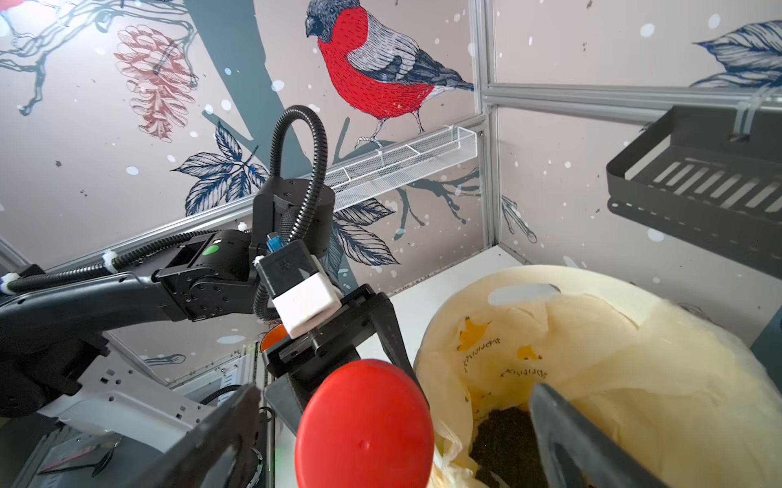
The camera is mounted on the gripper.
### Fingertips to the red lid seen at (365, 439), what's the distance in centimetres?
4.7 cm

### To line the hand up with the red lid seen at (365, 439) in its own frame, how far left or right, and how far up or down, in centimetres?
1.3 cm left, 4.4 cm down

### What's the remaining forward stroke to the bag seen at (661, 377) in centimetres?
12.3 cm

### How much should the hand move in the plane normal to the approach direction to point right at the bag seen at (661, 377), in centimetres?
25.9 cm right, 14.2 cm down

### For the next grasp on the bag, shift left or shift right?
Right

